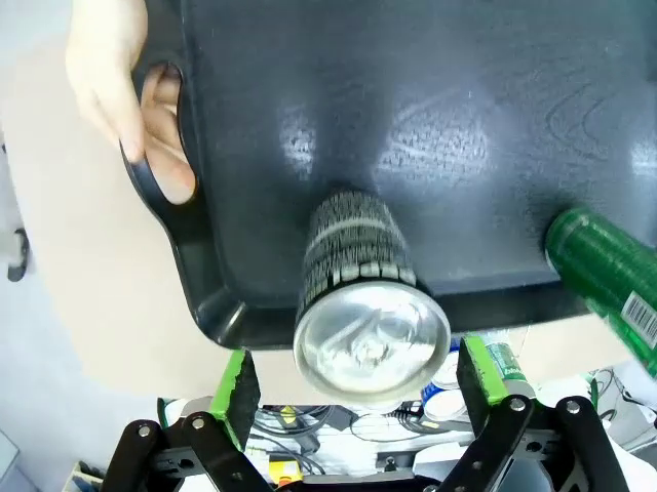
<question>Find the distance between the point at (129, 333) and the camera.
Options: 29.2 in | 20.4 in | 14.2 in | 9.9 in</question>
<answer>20.4 in</answer>
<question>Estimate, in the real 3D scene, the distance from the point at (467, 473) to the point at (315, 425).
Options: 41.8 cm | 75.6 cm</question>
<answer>75.6 cm</answer>
